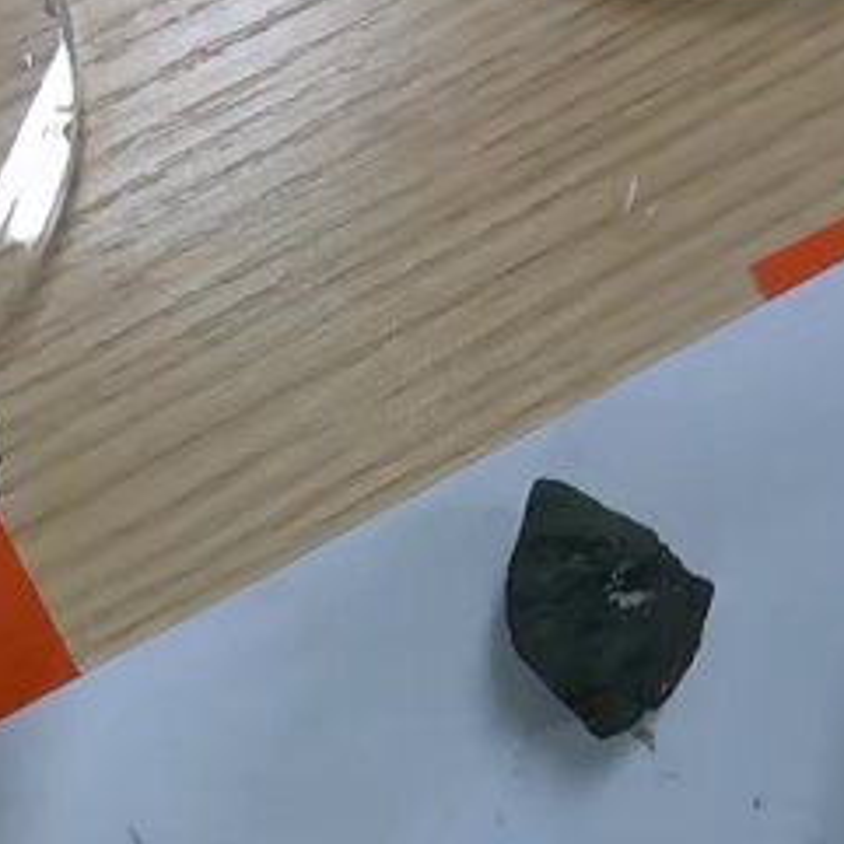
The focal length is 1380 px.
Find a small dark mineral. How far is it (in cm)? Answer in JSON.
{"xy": [600, 607], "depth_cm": 15.3}
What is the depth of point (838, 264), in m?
0.181
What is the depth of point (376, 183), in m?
0.174
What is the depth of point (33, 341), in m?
0.165
